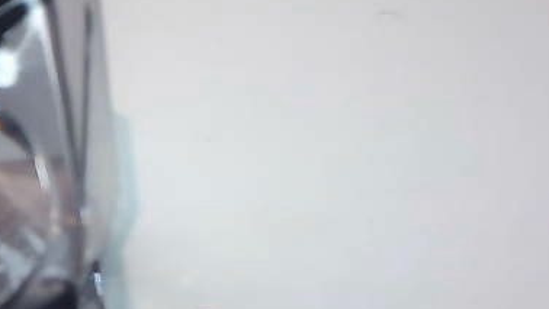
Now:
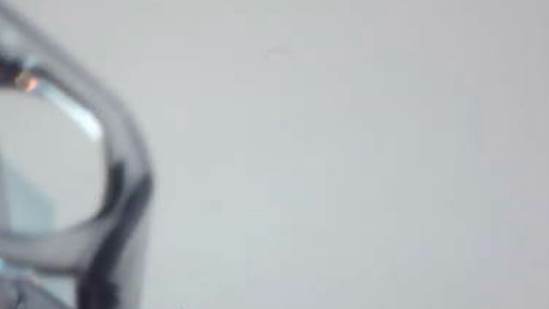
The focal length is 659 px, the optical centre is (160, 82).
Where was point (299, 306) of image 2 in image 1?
[428, 259]
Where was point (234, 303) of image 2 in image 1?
[363, 255]
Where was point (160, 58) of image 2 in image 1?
[267, 20]
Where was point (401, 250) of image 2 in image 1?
[526, 206]
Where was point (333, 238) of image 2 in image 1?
[456, 195]
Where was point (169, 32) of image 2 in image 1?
out of view
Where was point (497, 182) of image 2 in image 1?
out of view
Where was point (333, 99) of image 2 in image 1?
[445, 59]
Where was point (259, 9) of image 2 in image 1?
out of view
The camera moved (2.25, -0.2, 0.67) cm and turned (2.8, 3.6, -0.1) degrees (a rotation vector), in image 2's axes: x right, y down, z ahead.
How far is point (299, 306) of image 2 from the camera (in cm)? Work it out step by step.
Match in image 1: (428, 259)
Lens distortion: small
Without the rotation = (428, 259) rotated by (-2.8, -3.6, 0.1) degrees = (384, 290)
Disparity in x = 384 - 299 = 85 px
Pixels from centre = 384 - 160 = 224 px
Depth = (focal length × move right - pixels from centre × move ahead) / disparity = (659 × 2.25 - 224 × 0.67) / 85 = (1482.75 - 150.08) / 85 = 1332.67 / 85 = 15.7 cm
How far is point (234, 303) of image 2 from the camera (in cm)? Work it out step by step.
Match in image 1: (363, 255)
Lens distortion: small
Without the rotation = (363, 255) rotated by (-2.8, -3.6, 0.1) degrees = (321, 287)
Disparity in x = 321 - 234 = 87 px
Pixels from centre = 321 - 160 = 161 px
Depth = (focal length × move right - pixels from centre × move ahead) / disparity = (659 × 2.25 - 161 × 0.67) / 87 = (1482.75 - 107.87) / 87 = 1374.88 / 87 = 15.8 cm
